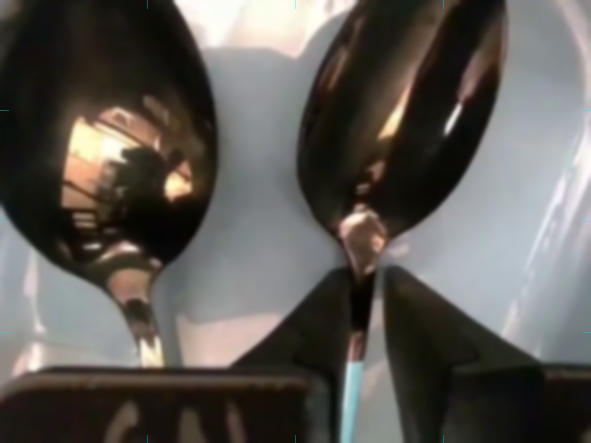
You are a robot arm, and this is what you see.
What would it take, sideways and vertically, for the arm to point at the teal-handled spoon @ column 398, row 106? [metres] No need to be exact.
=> 0.01 meters right / 0.05 meters up
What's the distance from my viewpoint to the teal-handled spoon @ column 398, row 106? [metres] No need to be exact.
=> ~0.09 meters
